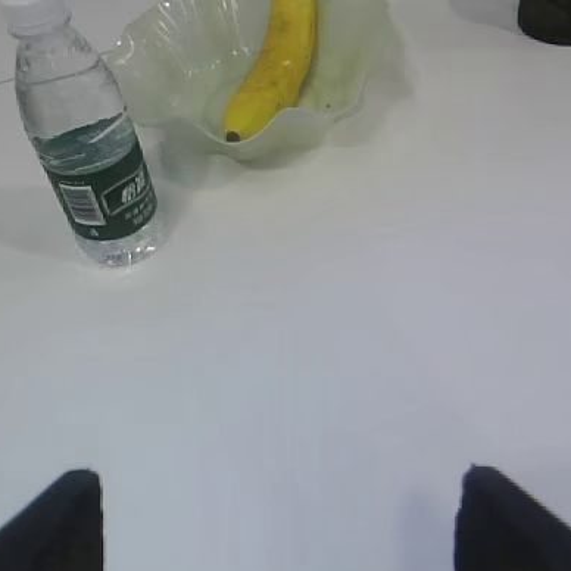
1. gap between jaw tips and the white bottle cap at (30, 22)? Report lengths in cm. Digits only.
32.2
